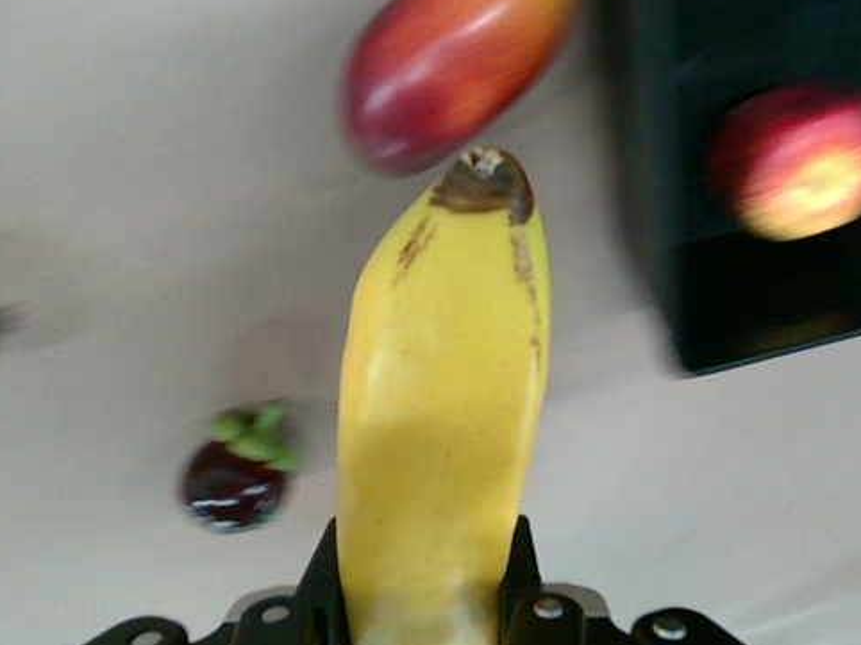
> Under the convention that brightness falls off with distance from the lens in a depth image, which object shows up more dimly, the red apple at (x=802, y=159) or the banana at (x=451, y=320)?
the red apple
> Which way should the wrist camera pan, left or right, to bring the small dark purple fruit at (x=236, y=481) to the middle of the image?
left
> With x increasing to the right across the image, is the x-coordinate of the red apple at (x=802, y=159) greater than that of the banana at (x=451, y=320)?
yes
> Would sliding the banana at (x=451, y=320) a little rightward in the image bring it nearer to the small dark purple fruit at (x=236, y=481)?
no
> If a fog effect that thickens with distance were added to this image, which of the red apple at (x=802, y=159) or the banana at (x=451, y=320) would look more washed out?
the red apple
